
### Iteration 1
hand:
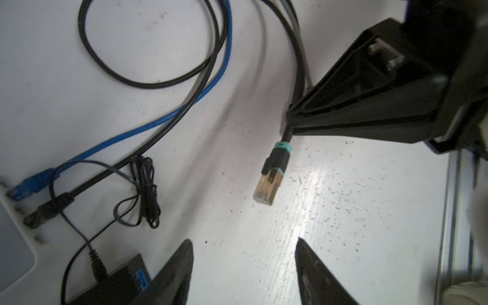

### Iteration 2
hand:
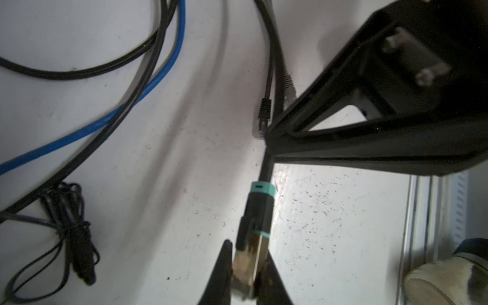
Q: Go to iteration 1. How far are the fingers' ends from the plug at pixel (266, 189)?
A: 3 cm
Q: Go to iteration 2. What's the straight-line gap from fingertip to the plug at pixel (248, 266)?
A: 3 cm
